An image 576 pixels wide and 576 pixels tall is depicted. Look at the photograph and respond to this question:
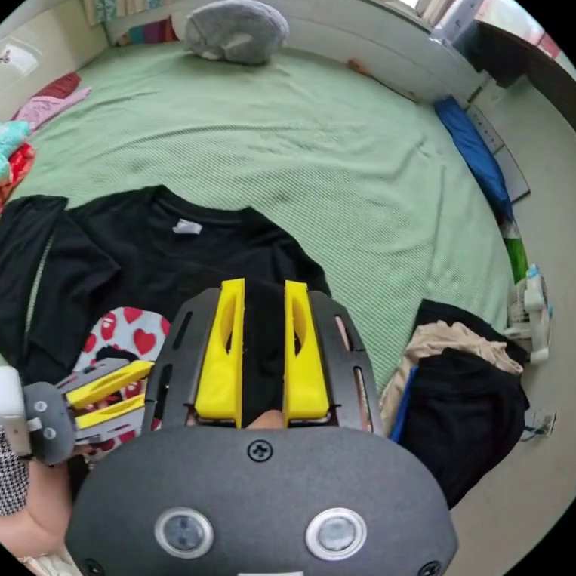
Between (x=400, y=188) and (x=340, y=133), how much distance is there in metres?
0.186

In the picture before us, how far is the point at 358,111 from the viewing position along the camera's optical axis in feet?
1.541

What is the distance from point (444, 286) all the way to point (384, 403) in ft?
0.852

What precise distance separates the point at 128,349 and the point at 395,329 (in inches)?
14.76

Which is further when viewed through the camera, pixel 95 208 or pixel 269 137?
pixel 269 137

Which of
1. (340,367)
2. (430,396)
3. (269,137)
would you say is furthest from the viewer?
(269,137)

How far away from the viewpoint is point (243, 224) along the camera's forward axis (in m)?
0.282

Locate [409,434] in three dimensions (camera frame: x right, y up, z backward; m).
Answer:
(0.131, -0.150, -0.168)

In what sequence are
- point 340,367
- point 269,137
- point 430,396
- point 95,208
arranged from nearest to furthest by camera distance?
point 340,367 → point 430,396 → point 95,208 → point 269,137

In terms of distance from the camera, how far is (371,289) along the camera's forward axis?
30.1 cm

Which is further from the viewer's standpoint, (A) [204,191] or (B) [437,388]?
(A) [204,191]

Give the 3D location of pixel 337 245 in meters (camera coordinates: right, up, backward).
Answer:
(0.076, 0.063, -0.309)

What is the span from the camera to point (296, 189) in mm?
321

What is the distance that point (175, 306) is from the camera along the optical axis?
0.787ft

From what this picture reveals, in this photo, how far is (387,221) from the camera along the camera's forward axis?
347 millimetres

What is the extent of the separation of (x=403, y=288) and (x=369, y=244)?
0.089 meters

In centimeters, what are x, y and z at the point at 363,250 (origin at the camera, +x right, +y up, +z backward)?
(11.9, 5.9, -31.7)

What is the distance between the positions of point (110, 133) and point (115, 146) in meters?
0.070

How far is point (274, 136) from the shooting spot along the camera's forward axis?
0.365 m

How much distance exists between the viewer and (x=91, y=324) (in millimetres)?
206

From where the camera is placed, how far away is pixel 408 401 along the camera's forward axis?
0.196 m

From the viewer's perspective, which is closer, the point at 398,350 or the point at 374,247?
the point at 398,350

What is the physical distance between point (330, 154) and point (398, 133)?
31.7 cm
